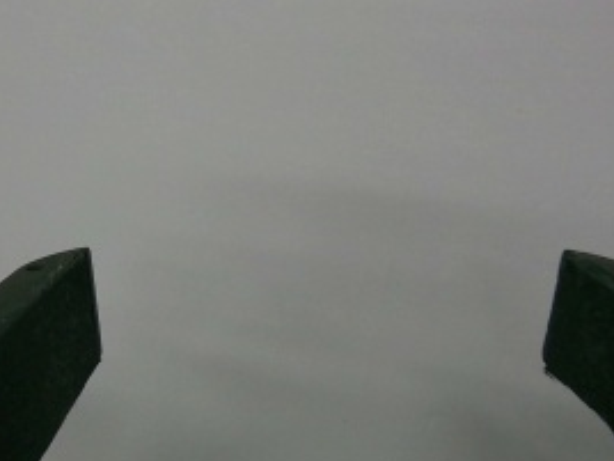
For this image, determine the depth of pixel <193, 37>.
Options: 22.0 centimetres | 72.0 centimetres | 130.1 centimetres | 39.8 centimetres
22.0 centimetres
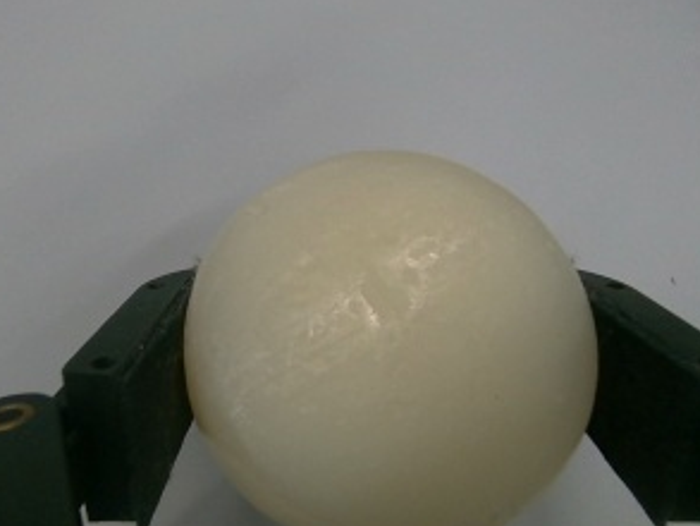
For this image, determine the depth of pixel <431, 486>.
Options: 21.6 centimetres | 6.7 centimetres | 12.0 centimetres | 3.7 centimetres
6.7 centimetres
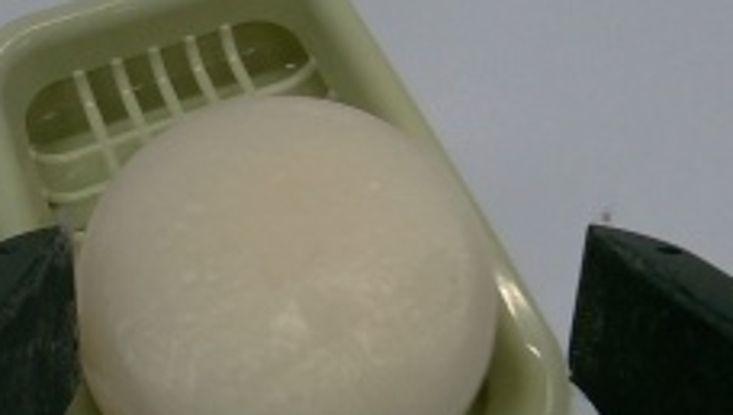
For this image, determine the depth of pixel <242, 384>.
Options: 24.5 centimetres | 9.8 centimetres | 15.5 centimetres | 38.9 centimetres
9.8 centimetres
